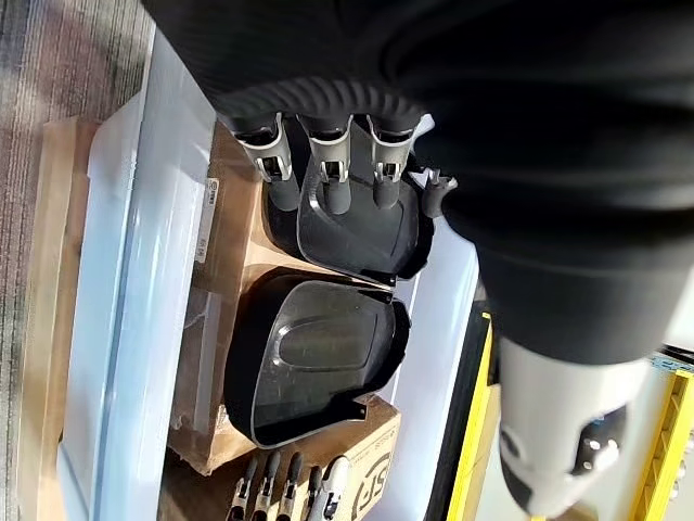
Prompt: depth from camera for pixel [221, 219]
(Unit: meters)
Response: about 0.287 m

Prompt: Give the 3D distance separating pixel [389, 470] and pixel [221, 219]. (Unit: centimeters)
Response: about 44.3 cm

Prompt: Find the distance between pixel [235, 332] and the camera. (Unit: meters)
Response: about 0.275 m

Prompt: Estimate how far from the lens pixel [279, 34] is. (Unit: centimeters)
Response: about 6.3 cm

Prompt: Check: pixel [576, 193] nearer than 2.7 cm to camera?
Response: no

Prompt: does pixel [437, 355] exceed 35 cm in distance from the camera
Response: yes

